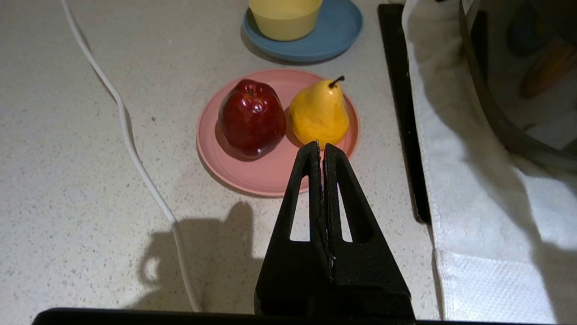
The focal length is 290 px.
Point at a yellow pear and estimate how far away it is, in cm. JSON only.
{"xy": [319, 113], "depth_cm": 31.3}
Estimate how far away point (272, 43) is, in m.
0.477
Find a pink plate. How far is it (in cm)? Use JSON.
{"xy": [266, 174], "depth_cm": 34.8}
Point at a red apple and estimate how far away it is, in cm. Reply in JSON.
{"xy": [252, 118], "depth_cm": 29.9}
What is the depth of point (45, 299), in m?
0.284
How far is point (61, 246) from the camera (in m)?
0.311
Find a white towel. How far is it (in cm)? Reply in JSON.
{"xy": [469, 217], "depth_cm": 31.3}
